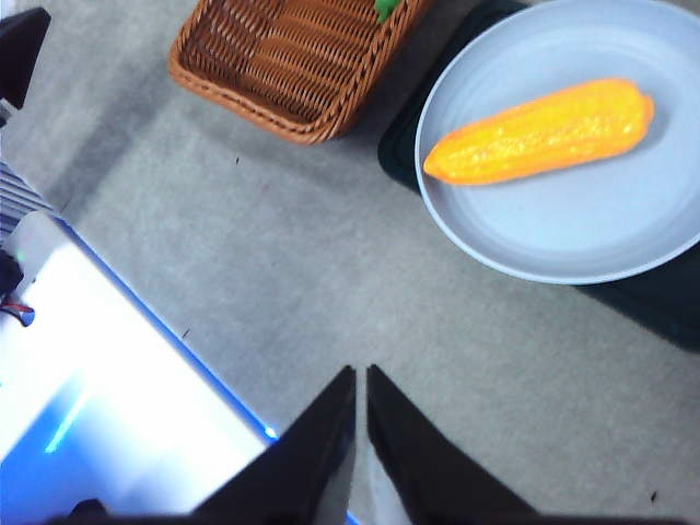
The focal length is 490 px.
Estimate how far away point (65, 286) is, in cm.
48.2
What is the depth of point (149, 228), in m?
0.467
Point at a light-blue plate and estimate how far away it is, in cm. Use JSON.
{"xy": [568, 235], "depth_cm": 31.8}
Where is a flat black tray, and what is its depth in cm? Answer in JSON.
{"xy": [655, 295], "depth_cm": 29.4}
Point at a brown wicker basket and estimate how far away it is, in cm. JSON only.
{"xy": [295, 55], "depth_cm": 44.6}
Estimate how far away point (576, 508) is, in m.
0.282
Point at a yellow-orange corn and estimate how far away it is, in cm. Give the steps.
Position in the image: (540, 131)
Edges: (530, 102), (547, 171)
Apparent size = sqrt((547 - 530)^2 + (171 - 102)^2) = 71 px
Real size: about 4.4 cm
Depth = focal length * real size / apparent size = 490 * 4.4 / 71 = 30.4 cm
